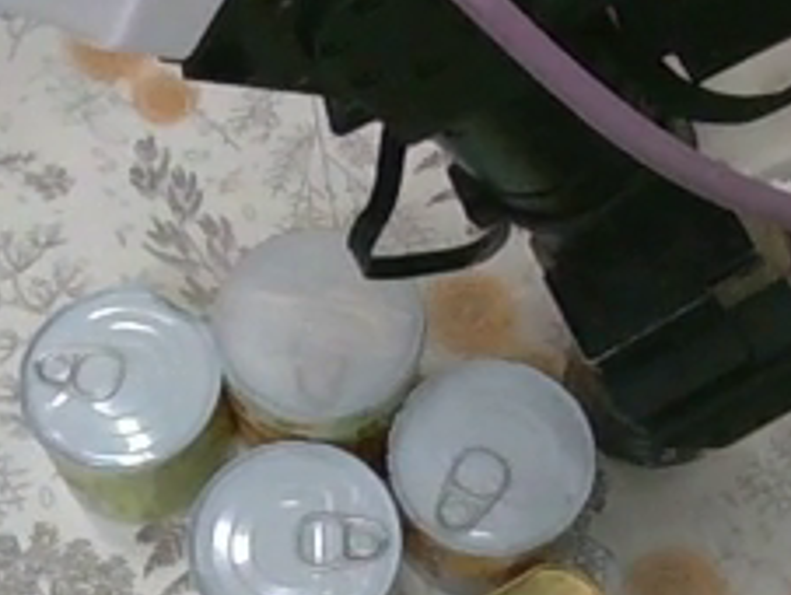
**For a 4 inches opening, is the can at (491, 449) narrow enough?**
Yes

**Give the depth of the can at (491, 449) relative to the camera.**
About 19.5 inches from the camera.

